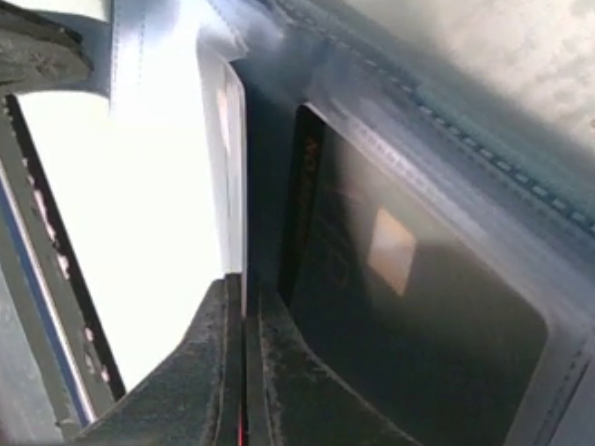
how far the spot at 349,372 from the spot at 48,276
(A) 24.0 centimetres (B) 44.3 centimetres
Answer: (A)
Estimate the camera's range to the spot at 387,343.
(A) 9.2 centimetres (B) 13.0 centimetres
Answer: (B)
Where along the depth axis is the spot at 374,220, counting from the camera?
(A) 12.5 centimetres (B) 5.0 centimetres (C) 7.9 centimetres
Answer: (A)
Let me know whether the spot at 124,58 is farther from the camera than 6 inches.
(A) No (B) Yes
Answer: (B)
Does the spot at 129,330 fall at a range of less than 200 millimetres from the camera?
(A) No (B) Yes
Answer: (A)
